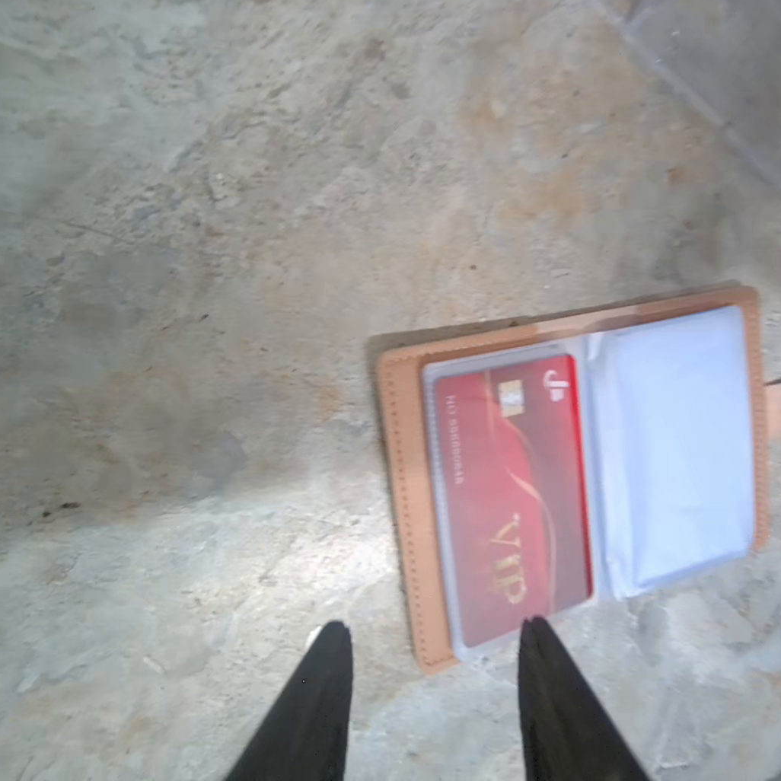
Using pixel coordinates with the origin at the top-left corner, does the red credit card at pixel x=508, y=492 have a smaller x value than the pale-blue pocket at pixel x=674, y=452? Answer: yes
If the pale-blue pocket at pixel x=674, y=452 were slid straight toward the red credit card at pixel x=508, y=492, would it move right or left across the image? Answer: left
